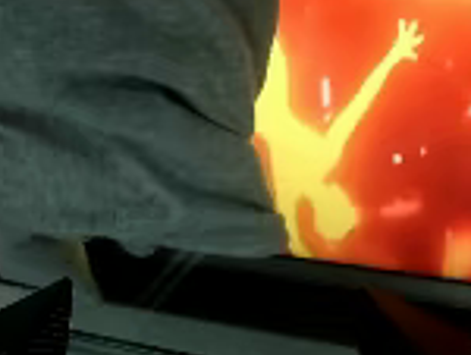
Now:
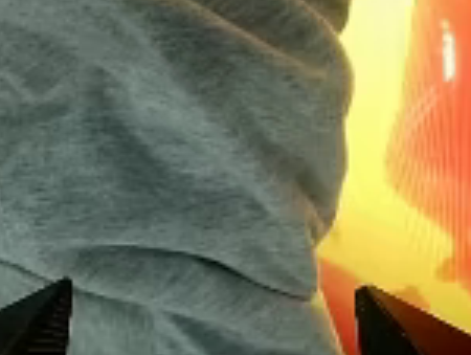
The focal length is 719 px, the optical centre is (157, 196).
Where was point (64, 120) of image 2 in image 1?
out of view
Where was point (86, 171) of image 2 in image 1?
[76, 14]
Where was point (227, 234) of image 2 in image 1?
[184, 71]
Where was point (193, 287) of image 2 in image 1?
[155, 119]
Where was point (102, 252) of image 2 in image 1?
[83, 88]
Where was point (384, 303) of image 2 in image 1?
on the gripper
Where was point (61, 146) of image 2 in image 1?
out of view
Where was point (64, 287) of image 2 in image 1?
on the gripper
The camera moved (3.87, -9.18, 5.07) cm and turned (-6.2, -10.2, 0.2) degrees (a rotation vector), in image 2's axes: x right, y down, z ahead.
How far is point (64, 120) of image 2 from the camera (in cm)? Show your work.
Match in image 1: out of view, so can't triangulate
Depth ≈ 21.6 cm
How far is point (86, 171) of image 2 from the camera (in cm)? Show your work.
Match in image 1: (76, 14)
Lens distortion: small
With the camera's turn undone = (76, 14) rotated by (6.2, 10.2, -0.2) degrees = (203, -71)
Shift in y = -71 - 171 = -242 px
Pixels from centre = -71 - 196 = -267 px
Depth = (focal length × move down - pixels from centre × move ahead) / shift = (719 × (-9.18) - (-267) × 5.07) / (-242) = (-6600.42 - (-1353.69)) / (-242) = -5246.73 / (-242) = 21.7 cm
